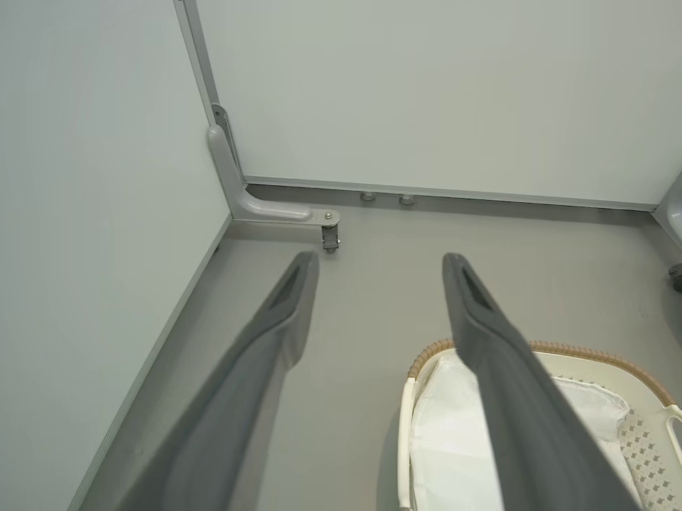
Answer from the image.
[INFO] the spot at column 481, row 156 depth (from camera): 0.675 meters
[INFO] the spot at column 481, row 112 distance from the spot at column 312, row 108: 0.313 meters
[INFO] estimated 3D distance, the spot at column 481, row 156 to the spot at column 281, row 19: 0.438 meters
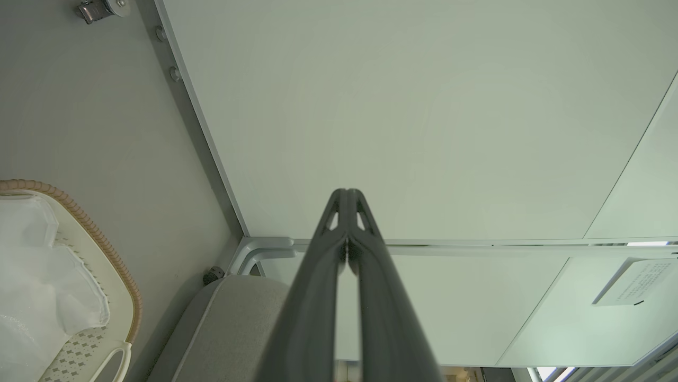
[INFO] the spot at column 232, row 129 depth (from camera): 0.690 meters
[INFO] the spot at column 54, row 211 distance from the spot at column 114, row 292: 0.159 meters
[INFO] estimated 3D distance, the spot at column 88, row 246 to the spot at column 283, row 130: 0.453 meters
